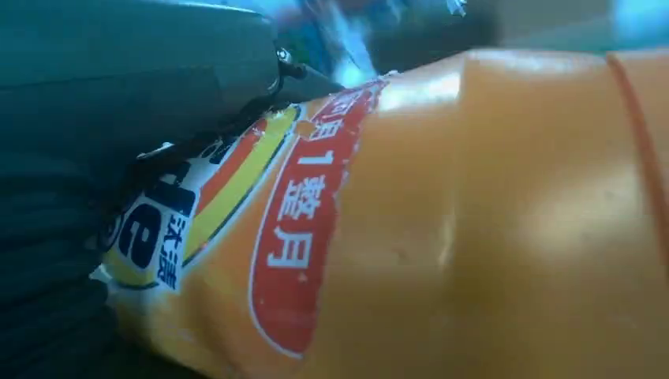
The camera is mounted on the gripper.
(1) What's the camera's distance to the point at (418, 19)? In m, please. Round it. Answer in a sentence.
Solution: The point at (418, 19) sits about 0.64 meters away.
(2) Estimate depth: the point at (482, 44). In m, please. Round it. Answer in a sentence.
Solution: The point at (482, 44) sits about 0.65 meters away.
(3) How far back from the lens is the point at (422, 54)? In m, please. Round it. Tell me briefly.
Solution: Looks like 0.66 meters.
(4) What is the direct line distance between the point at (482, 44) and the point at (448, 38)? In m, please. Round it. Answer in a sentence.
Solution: It's about 0.07 meters.
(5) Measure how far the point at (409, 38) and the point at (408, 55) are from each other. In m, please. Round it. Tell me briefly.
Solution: 0.03 meters or so.
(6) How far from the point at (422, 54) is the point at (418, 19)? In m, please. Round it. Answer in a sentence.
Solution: That's roughly 0.06 meters.
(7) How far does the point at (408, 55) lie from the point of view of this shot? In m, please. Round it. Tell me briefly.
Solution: About 0.67 meters.
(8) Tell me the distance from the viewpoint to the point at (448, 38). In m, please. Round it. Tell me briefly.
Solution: 0.64 meters.
